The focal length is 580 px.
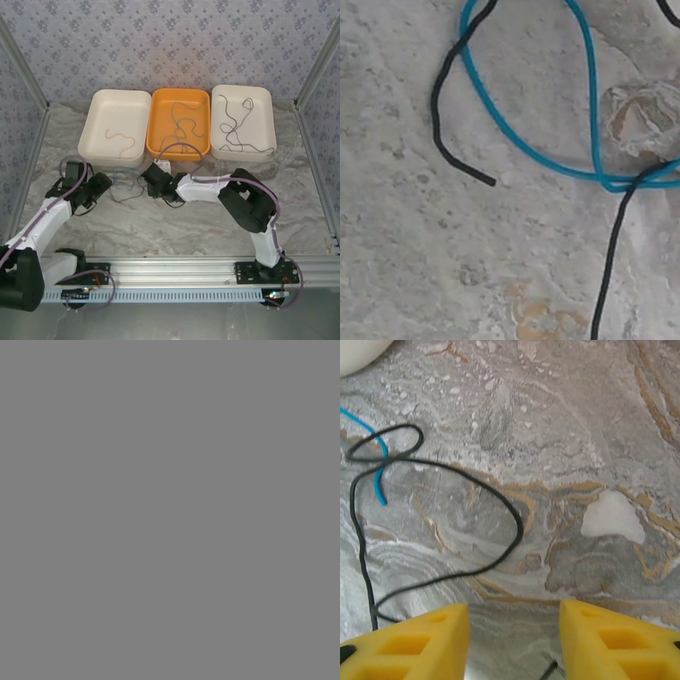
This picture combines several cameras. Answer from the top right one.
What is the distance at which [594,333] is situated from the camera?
16.2 cm

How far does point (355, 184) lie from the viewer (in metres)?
0.138

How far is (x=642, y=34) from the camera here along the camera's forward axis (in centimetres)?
15.8

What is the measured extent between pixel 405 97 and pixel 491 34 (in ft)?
0.086

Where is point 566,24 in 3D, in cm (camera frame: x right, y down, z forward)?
(1.5, -3.8, 15.0)

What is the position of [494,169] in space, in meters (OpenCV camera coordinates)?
(-0.004, 0.000, 0.148)

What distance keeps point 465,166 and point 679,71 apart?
0.071 metres

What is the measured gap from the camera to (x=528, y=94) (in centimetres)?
14.9

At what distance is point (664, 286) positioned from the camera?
0.555ft

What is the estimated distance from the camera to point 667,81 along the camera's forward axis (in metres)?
0.162

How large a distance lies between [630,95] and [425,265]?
0.234ft

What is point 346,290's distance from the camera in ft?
0.457

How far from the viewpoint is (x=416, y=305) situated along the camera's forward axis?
14.5cm

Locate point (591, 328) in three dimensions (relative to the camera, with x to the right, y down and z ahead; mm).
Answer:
(23, 45, 162)

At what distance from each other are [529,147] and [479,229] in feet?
0.081

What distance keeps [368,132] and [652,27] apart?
0.268ft

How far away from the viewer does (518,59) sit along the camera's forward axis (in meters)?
0.147

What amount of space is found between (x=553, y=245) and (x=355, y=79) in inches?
2.55
